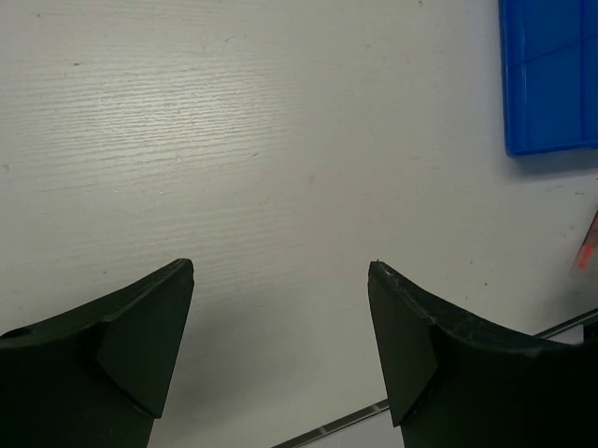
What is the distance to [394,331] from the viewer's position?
110 mm

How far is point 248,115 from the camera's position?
0.867ft

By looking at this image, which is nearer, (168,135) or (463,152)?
(168,135)

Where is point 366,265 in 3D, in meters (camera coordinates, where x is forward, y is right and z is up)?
(0.310, 0.063, -0.032)

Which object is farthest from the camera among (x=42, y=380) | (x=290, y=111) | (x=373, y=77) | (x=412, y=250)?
(x=412, y=250)

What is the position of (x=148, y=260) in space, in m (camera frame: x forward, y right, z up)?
(0.244, -0.096, -0.022)

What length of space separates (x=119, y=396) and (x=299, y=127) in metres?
0.229

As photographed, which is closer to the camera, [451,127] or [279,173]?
[279,173]

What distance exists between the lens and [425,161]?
328 mm

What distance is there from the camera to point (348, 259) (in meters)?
0.303

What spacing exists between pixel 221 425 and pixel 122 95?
24.1 centimetres

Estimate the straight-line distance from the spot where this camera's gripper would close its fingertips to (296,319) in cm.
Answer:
15.0

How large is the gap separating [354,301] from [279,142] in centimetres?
14.4

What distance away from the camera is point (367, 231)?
309 millimetres

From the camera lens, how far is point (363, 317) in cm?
31.2

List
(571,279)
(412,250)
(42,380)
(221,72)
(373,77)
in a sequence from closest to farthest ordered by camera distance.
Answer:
1. (42,380)
2. (221,72)
3. (373,77)
4. (412,250)
5. (571,279)

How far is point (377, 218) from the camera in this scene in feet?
1.023

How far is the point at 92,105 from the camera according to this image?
22.7 cm

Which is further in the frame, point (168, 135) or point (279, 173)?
point (279, 173)

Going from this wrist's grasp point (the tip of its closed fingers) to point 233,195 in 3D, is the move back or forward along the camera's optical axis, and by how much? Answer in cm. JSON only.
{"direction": "forward", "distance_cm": 11.4}

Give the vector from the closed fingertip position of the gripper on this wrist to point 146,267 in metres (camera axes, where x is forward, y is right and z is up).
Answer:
(0.094, -0.092, -0.010)

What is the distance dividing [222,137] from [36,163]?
115 millimetres

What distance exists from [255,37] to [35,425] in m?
0.263

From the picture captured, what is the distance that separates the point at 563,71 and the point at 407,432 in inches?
13.53

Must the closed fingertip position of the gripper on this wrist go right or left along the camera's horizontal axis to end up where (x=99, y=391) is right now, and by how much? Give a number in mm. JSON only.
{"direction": "left", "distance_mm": 37}

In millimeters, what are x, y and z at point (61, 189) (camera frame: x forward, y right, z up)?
(223, -141, 23)

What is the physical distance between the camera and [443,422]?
7.5cm
